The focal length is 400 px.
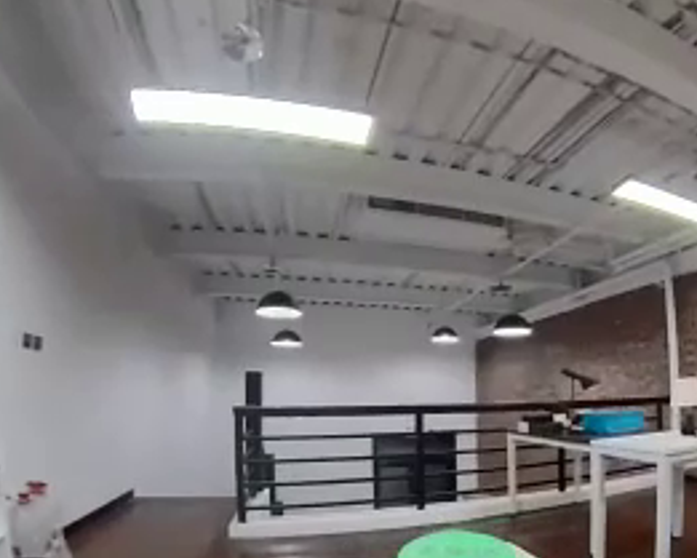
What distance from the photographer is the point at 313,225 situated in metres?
4.948

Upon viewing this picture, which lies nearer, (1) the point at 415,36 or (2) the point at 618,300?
(1) the point at 415,36

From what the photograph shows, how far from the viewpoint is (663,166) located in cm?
290.8

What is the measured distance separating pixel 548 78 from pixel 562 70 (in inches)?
4.27

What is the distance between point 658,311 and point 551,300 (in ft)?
6.306

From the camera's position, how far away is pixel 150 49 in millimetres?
2448

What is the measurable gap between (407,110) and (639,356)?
4.033 meters

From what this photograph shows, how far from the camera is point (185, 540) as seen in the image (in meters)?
2.747

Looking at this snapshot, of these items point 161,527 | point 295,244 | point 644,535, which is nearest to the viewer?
point 644,535

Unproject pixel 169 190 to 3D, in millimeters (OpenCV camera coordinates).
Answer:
(-1814, -914, 4193)

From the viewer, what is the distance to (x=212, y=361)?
6.186m

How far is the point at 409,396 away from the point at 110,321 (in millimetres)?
4032

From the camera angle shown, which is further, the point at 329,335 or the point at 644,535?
the point at 329,335

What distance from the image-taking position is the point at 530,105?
2.631 m

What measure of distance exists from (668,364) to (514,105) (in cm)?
349.0

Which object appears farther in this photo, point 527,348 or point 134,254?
point 527,348

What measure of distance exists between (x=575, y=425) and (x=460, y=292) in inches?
139.86

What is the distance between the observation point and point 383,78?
2.628 m

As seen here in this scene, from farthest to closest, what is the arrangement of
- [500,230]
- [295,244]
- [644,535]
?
[295,244] → [500,230] → [644,535]

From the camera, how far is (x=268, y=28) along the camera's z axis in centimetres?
229.6

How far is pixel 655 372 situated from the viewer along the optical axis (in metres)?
3.831

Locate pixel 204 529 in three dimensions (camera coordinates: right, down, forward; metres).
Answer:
(-1.313, 2.017, 3.026)

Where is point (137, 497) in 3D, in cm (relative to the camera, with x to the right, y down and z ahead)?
(-239.5, 221.2, 392.0)
